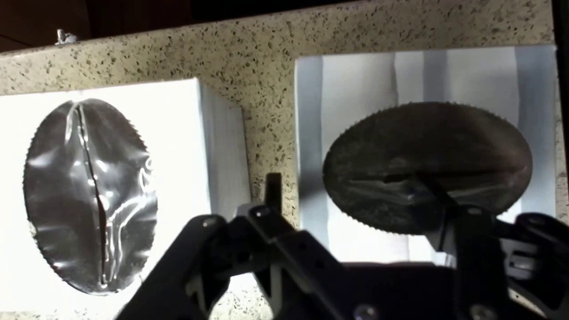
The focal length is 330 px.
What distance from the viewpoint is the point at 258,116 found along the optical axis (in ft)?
0.932

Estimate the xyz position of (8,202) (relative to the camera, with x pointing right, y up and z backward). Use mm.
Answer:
(-134, -21, -161)

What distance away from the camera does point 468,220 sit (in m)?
0.116

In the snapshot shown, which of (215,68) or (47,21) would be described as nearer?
(215,68)

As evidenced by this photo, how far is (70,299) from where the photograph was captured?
0.164 m

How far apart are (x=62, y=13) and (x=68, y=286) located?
101.2 centimetres

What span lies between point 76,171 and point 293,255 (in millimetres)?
126

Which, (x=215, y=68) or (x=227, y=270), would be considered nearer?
(x=227, y=270)

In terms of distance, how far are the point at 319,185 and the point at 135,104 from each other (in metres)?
0.098

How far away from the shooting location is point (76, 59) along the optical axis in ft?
0.940

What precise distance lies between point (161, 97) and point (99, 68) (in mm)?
171

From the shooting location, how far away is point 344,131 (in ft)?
0.535

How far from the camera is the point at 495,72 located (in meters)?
0.155

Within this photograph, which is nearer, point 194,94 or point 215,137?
point 194,94

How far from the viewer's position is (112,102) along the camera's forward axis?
0.158 m

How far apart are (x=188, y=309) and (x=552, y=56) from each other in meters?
0.185

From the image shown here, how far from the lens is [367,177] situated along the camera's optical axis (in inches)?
6.30

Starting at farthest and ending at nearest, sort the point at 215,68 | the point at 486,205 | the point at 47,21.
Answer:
the point at 47,21 > the point at 215,68 > the point at 486,205

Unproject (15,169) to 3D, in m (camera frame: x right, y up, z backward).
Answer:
(-0.130, -0.005, -0.160)

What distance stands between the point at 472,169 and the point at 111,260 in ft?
0.590

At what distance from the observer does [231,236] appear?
11.6 centimetres

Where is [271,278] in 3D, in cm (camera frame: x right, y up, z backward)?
(-0.4, -3.7, -10.4)

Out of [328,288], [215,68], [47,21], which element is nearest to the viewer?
[328,288]
